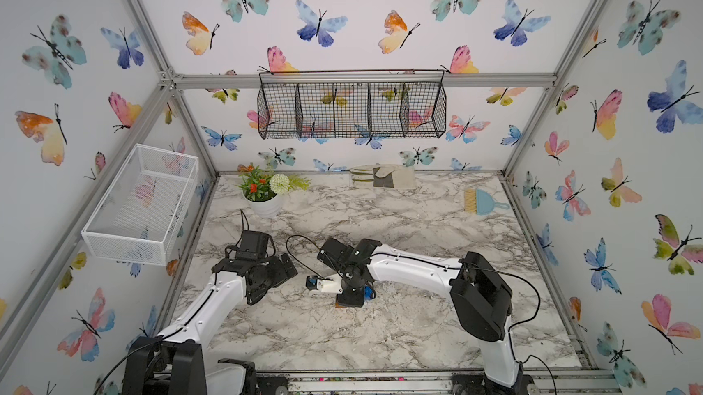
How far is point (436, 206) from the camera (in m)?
1.134
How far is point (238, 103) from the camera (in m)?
1.034
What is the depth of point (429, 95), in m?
0.975
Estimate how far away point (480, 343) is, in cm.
57.6
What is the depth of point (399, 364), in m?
0.800
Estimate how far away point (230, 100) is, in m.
1.030
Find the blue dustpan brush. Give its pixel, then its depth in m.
(478, 202), 1.138 m
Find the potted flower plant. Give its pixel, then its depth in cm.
(262, 190), 98.0 cm
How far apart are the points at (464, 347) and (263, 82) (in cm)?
94.8
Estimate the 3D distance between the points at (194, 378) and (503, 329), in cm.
47.4
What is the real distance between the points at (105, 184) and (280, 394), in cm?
62.2
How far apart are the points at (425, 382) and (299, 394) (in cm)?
31.8
